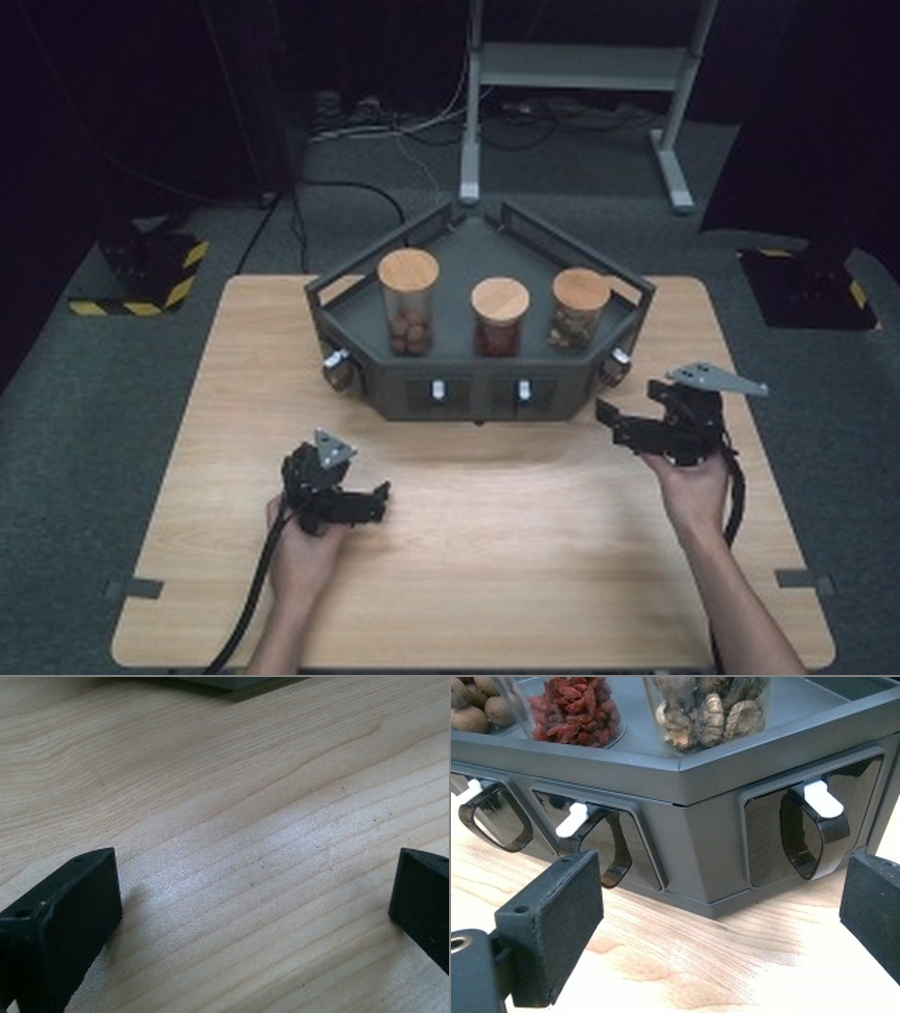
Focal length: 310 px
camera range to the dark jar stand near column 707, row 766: 5.3 inches
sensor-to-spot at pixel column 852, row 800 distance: 6.8 inches
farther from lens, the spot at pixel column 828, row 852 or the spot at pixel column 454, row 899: The spot at pixel column 454, row 899
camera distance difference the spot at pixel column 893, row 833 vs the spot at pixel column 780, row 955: 1.9 inches
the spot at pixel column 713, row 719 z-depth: 5.7 inches
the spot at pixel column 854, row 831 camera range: 7.7 inches
